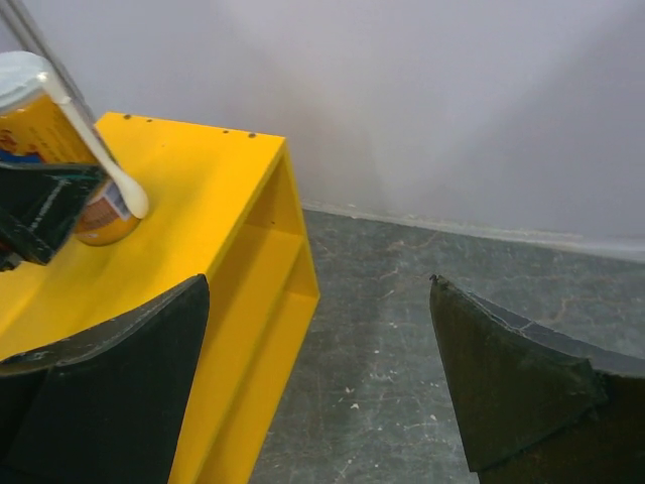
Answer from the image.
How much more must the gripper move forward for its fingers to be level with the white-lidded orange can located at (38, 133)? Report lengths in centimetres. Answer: ~13.8 cm.
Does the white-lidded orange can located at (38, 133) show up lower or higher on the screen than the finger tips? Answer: Higher.
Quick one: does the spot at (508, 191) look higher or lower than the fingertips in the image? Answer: Higher.
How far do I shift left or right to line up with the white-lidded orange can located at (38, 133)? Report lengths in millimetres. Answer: Left by 185 mm.
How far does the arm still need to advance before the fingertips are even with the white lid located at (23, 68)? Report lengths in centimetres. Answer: ~16.7 cm.
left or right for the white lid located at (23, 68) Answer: Left.
